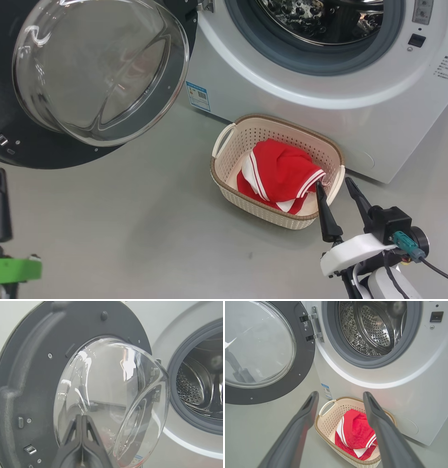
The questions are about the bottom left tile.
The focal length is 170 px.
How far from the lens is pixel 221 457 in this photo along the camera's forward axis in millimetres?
569

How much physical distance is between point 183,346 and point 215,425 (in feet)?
0.88

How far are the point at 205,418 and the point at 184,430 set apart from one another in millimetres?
75

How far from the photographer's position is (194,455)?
599 mm

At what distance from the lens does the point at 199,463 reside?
0.60m

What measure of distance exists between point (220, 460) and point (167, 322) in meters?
0.46

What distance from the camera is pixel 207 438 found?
0.59m

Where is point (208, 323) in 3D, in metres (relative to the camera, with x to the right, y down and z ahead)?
(0.248, -0.159, 0.497)

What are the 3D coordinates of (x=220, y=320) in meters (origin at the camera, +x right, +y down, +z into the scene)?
(0.271, -0.161, 0.486)

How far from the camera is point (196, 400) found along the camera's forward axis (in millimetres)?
611

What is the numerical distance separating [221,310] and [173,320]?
109 mm

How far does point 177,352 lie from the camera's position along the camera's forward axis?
21.57 inches

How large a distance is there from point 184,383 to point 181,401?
0.07 metres

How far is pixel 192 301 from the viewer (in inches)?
18.84

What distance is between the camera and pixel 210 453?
57.9 centimetres

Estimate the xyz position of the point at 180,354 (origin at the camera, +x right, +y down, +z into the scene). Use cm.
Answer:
(20.1, -8.5, 54.6)

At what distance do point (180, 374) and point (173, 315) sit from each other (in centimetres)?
19.9

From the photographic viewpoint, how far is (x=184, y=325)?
51.6cm
